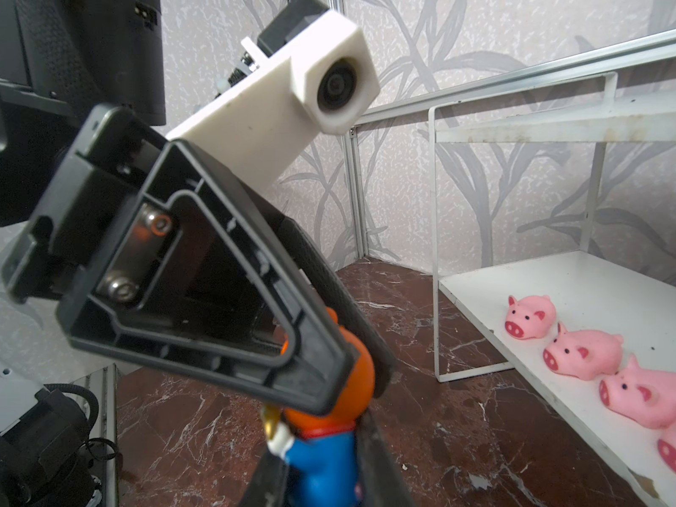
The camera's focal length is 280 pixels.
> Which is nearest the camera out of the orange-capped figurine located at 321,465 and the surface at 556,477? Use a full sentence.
In this photo, of the orange-capped figurine located at 321,465 and the surface at 556,477, the one closer to the camera is the orange-capped figurine located at 321,465.
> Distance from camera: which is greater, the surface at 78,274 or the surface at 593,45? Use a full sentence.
Between the surface at 78,274 and the surface at 593,45, the more distant from the lens is the surface at 593,45.
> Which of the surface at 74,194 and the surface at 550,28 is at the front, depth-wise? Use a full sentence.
Depth-wise, of the surface at 74,194 and the surface at 550,28, the nearer is the surface at 74,194.
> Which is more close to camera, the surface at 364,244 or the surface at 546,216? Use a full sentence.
Depth-wise, of the surface at 364,244 and the surface at 546,216, the nearer is the surface at 546,216.
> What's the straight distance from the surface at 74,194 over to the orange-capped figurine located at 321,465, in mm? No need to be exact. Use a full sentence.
From the surface at 74,194 to the orange-capped figurine located at 321,465 it is 98 mm.
